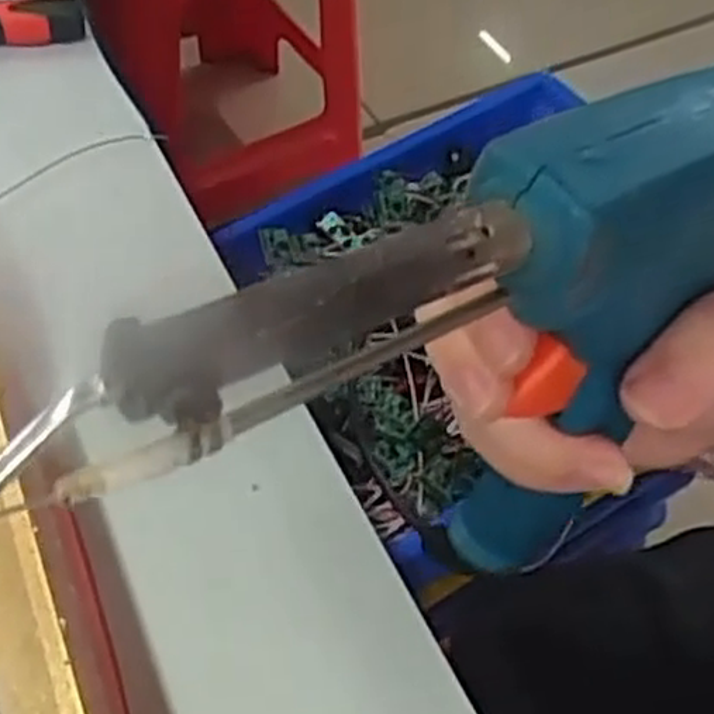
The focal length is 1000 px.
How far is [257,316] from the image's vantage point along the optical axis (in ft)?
0.50

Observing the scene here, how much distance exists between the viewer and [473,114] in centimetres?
71.4

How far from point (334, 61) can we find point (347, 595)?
126.8cm

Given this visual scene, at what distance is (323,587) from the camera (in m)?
0.28

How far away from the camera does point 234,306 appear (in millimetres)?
151

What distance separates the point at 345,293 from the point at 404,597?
0.466 feet

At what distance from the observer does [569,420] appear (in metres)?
0.25

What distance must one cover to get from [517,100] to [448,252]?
1.960 feet

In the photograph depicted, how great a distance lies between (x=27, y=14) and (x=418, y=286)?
305 mm

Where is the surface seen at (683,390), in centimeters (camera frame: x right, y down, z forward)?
(6.9, 0.6, 23.0)

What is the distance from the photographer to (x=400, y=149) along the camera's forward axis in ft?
2.29

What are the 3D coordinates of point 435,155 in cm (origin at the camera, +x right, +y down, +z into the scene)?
(5.3, -14.2, 70.2)

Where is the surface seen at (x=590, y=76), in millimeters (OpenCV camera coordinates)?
(371, -457, 1653)

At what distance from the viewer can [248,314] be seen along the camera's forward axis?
5.96 inches

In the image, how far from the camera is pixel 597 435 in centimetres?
25.2

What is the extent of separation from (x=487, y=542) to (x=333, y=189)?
415mm

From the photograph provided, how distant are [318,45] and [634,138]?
128.4 centimetres

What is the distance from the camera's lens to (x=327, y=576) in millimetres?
279
